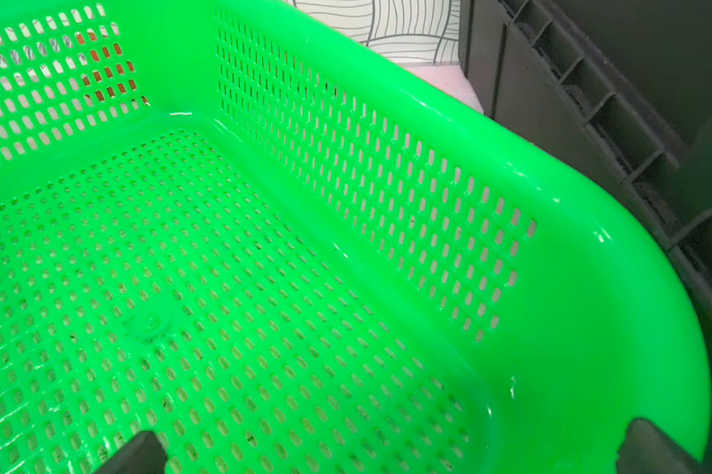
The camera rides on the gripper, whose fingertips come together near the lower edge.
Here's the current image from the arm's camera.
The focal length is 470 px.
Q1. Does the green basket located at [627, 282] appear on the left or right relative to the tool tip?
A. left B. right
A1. B. right

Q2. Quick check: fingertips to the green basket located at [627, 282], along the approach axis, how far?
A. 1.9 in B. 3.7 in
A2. A. 1.9 in

